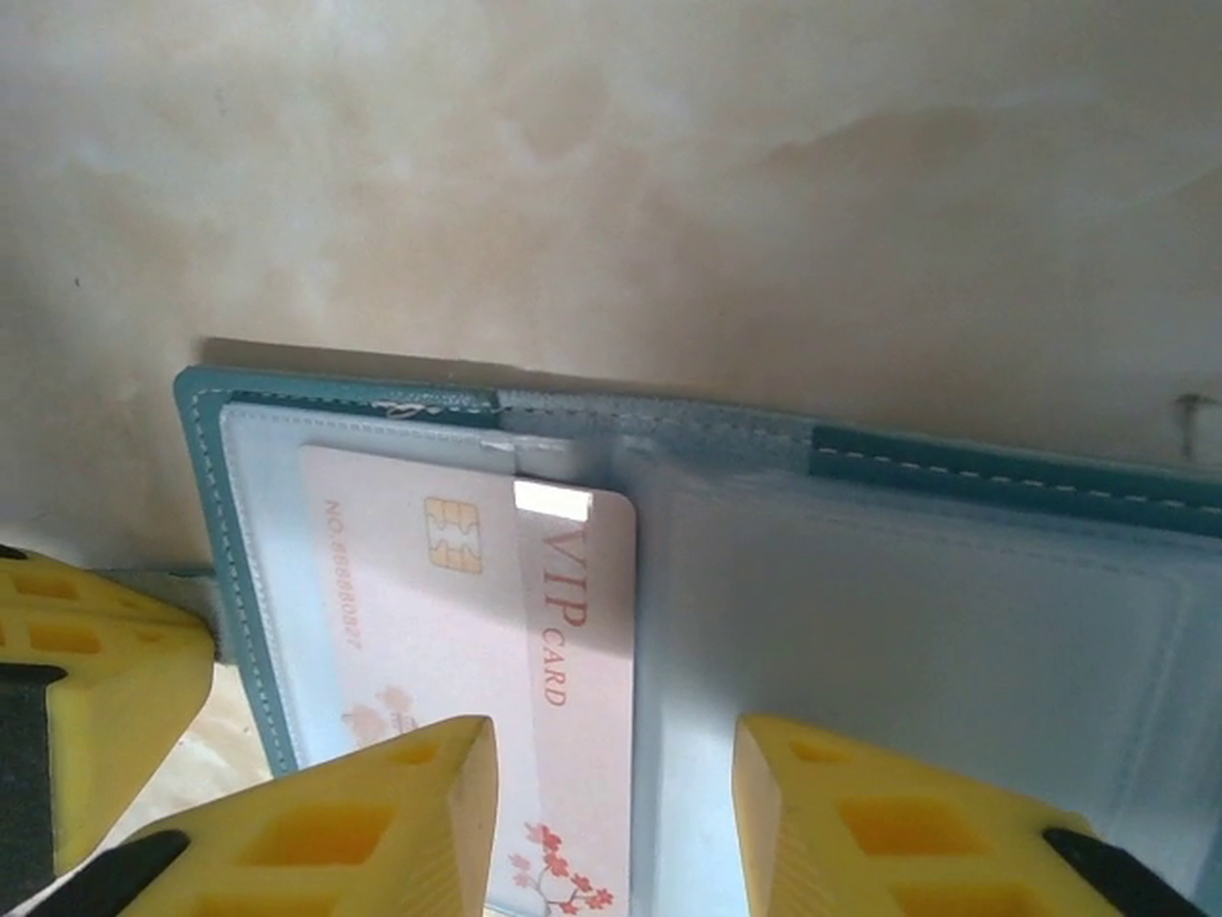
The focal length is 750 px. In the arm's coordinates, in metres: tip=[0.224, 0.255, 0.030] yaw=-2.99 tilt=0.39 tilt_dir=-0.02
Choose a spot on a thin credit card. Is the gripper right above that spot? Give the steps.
Thin credit card: pixel (478, 591)
Going straight down, the gripper lands at: (657, 675)
Error right in the image ≈ -0.028 m
Error up in the image ≈ 0.008 m
Image right, in the arm's axes = (cos(yaw), sin(yaw)) = (cos(-2.99), sin(-2.99)) = (-0.989, -0.151)
Image up, in the arm's axes = (-sin(yaw), cos(yaw)) = (0.151, -0.989)
Move = error right × image right + error up × image up = -0.028 × (-0.989, -0.151) + 0.008 × (0.151, -0.989) = (0.029, -0.004) m
Target = tip + move = (0.224, 0.255) + (0.029, -0.004) = (0.253, 0.251) m
Length of the move = √(0.029² + (-0.004)²) = 0.029 m
Lined up (within 0.02 m)? 0.029 ≥ 0.02, so no
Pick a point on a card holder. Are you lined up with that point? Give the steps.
Card holder: pixel (1003, 616)
Going straight down, the gripper lands at: (657, 675)
Error right in the image ≈ 0.041 m
Error up in the image ≈ 0.019 m
Image right, in the arm's axes = (cos(yaw), sin(yaw)) = (cos(-2.99), sin(-2.99)) = (-0.989, -0.151)
Image up, in the arm's axes = (-sin(yaw), cos(yaw)) = (0.151, -0.989)
Move = error right × image right + error up × image up = 0.041 × (-0.989, -0.151) + 0.019 × (0.151, -0.989) = (-0.038, -0.025) m
Target = tip + move = (0.224, 0.255) + (-0.038, -0.025) = (0.186, 0.230) m
Length of the move = √((-0.038)² + (-0.025)²) = 0.045 m
Lined up (within 0.02 m)? 0.045 ≥ 0.02, so no
